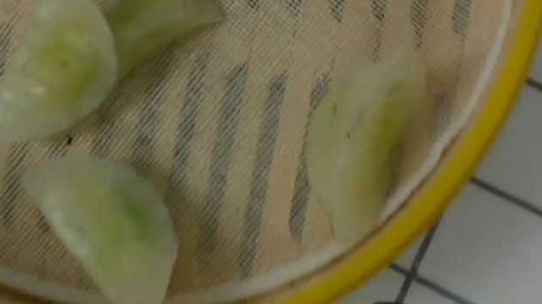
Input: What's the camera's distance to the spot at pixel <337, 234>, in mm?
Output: about 247 mm
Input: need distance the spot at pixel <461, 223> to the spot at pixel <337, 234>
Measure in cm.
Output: about 5.8 cm
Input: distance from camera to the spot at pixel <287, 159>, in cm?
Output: about 26.0 cm
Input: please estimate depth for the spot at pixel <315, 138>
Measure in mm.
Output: about 255 mm
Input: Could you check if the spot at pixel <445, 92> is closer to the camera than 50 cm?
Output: yes
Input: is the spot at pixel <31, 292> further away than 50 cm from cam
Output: no
